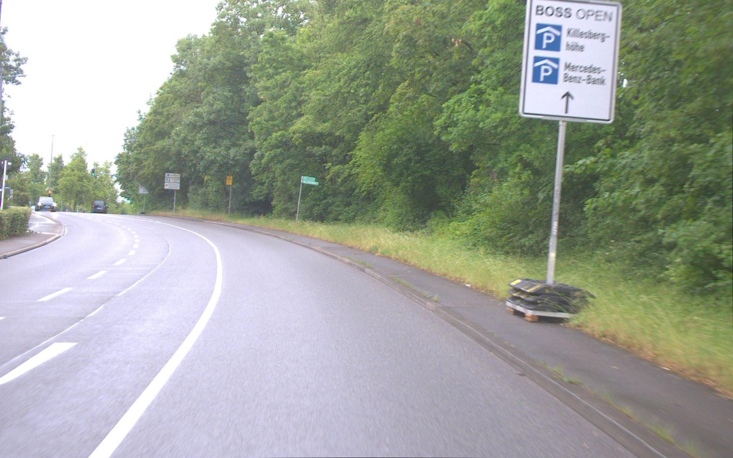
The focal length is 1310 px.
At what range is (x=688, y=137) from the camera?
71.9 feet

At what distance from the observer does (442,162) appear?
4681 cm

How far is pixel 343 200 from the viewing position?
69599mm

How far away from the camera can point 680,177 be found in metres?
23.3

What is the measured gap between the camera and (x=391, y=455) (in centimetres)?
809

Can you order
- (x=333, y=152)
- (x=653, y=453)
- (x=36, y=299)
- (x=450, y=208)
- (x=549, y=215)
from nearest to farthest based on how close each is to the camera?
(x=653, y=453) < (x=36, y=299) < (x=549, y=215) < (x=450, y=208) < (x=333, y=152)

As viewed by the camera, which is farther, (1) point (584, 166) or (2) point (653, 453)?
(1) point (584, 166)

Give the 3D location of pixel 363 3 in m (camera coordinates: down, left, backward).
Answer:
(-7.45, 0.01, -44.31)

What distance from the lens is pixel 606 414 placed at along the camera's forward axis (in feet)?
30.1

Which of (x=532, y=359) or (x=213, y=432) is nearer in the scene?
(x=213, y=432)

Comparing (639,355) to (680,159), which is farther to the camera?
(680,159)

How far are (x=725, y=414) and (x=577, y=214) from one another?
765 inches

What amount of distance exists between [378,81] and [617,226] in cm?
1839

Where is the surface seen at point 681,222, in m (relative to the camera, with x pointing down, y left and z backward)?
(-0.04, -5.86, -24.12)

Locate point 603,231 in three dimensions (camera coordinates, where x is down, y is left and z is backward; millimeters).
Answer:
(152, -5217, -28514)

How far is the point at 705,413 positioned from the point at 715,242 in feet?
30.9

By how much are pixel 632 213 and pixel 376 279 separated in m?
5.32

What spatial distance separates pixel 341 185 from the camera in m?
71.5

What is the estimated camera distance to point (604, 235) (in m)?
26.4

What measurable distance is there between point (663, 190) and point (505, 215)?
1278cm

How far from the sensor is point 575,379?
36.3 feet

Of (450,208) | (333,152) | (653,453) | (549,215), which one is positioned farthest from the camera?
(333,152)

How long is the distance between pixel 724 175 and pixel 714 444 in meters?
11.7
